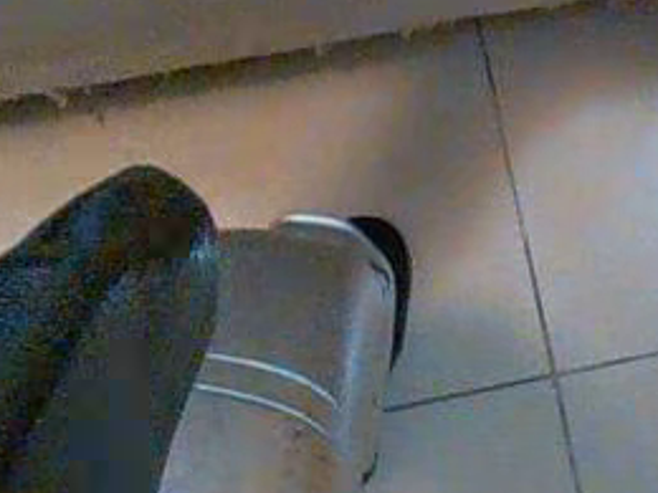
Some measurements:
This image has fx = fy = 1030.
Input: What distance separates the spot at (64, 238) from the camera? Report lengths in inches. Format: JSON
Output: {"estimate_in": 3.3}
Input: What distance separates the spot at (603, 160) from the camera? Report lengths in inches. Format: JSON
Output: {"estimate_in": 27.1}
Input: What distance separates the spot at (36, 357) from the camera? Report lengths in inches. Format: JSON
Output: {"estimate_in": 2.8}
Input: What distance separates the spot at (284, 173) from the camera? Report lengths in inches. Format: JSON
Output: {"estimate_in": 27.8}
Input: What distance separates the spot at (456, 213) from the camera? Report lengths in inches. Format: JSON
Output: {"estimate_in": 27.4}
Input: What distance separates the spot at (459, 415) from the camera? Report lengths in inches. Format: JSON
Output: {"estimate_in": 26.8}
